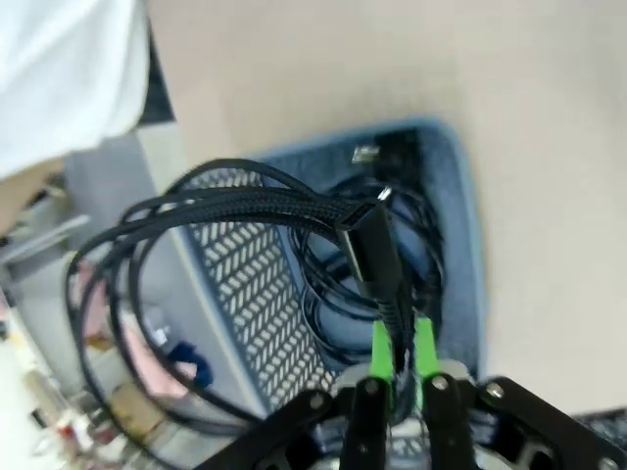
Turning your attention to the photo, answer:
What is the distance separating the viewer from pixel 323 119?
1.059 ft

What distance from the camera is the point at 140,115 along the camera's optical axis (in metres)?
0.397

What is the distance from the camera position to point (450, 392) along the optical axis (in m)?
0.094

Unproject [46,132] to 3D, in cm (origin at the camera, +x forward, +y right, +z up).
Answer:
(30.4, -30.1, 12.1)

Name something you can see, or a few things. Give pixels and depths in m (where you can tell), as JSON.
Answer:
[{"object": "basket", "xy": [460, 206], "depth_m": 0.300}, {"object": "coiled black cable", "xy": [235, 211]}]

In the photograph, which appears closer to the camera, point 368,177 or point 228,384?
point 368,177

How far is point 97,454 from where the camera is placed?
1869 mm

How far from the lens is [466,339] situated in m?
0.348

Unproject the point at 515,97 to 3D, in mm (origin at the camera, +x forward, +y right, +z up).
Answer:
(245, 166, 119)

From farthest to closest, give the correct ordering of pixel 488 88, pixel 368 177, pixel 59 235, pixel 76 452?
pixel 59 235 → pixel 76 452 → pixel 368 177 → pixel 488 88

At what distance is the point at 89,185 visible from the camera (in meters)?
2.073

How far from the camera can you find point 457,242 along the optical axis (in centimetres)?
31.4

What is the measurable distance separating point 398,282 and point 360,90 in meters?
0.228

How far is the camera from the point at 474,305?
1.085 ft

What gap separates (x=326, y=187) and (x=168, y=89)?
0.235 meters

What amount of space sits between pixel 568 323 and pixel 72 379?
4.152 m

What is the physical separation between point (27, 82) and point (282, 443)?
0.406m

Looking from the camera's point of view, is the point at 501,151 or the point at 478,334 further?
the point at 478,334
